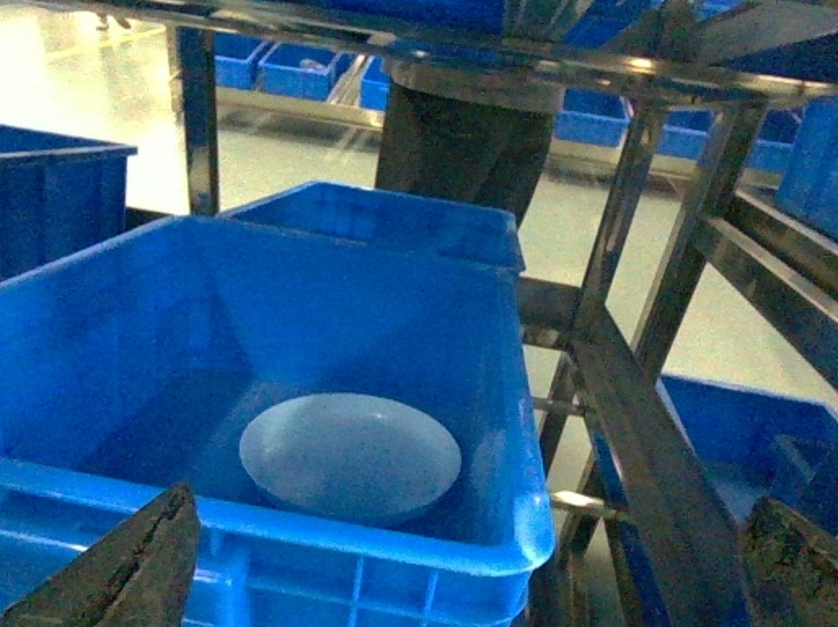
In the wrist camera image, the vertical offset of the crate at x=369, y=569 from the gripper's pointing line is 11.1 cm down.
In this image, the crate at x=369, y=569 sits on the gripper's left.
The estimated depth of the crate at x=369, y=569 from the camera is 23.4 cm.
